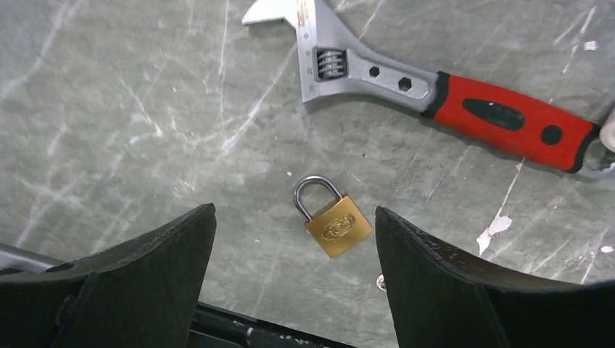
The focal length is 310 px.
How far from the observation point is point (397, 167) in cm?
21.5

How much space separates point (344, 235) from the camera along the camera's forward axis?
214 millimetres

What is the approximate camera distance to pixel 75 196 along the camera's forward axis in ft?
0.74

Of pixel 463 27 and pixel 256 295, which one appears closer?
pixel 463 27

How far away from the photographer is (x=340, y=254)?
0.23 metres

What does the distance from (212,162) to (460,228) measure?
18.2 cm

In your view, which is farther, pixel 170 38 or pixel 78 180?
pixel 78 180

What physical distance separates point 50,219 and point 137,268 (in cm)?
20.8

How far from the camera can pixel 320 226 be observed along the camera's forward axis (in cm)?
21.3

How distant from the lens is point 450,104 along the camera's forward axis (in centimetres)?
19.0

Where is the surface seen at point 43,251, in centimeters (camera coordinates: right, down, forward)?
(-20.0, 5.7, 23.5)

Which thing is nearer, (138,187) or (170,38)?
(170,38)

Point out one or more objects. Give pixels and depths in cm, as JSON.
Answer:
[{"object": "brass padlock", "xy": [338, 226], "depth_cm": 21.3}, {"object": "red-handled adjustable wrench", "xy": [450, 94], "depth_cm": 19.0}, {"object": "small white scrap", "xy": [495, 226], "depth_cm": 22.2}]

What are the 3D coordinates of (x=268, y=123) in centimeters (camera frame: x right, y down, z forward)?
(-2.6, -3.5, 21.1)

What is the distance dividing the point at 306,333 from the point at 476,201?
16.2cm

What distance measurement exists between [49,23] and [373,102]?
217 mm

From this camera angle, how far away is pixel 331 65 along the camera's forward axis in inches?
7.50

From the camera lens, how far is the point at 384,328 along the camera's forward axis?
0.791 feet
